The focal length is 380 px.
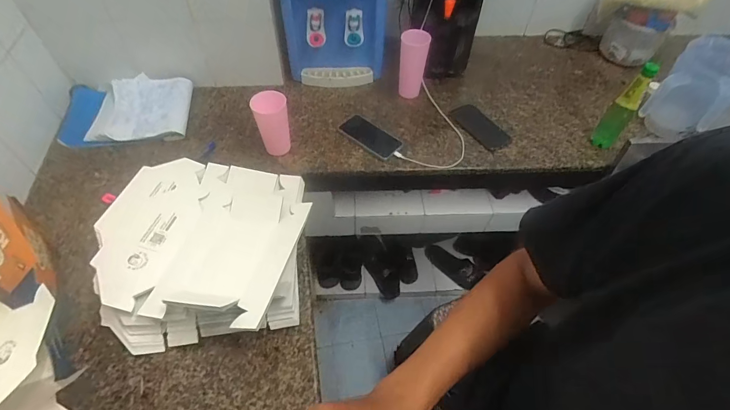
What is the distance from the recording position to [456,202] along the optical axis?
1093 millimetres

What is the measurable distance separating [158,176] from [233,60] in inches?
18.98

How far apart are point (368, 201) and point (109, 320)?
0.636m

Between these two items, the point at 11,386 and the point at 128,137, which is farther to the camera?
the point at 128,137

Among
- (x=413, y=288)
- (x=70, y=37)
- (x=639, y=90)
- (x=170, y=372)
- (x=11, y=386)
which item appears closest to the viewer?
(x=11, y=386)

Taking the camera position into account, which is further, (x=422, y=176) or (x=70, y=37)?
(x=70, y=37)

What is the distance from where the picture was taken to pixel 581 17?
124.1cm

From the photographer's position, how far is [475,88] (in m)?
1.068

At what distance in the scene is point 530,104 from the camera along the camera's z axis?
104.0 centimetres

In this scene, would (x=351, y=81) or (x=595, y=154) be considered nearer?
(x=595, y=154)

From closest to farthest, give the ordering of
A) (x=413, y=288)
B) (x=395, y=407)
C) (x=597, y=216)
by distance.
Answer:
1. (x=597, y=216)
2. (x=395, y=407)
3. (x=413, y=288)

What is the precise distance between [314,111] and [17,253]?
701mm

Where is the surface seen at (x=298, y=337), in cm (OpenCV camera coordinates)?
(-11.7, 23.5, 67.1)

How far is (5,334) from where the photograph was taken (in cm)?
52.0

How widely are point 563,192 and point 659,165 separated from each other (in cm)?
83.4

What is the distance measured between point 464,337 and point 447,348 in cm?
2.3

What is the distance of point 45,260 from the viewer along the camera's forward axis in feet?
2.153

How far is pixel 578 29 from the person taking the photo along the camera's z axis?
126.6 cm

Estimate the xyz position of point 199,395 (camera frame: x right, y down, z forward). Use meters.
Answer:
(-0.270, 0.310, 0.614)

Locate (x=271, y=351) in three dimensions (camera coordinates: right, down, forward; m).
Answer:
(-0.162, 0.256, 0.656)

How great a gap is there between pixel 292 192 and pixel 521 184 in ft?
1.958

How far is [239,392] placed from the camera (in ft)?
2.030

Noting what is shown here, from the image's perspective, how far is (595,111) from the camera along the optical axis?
1.027 m
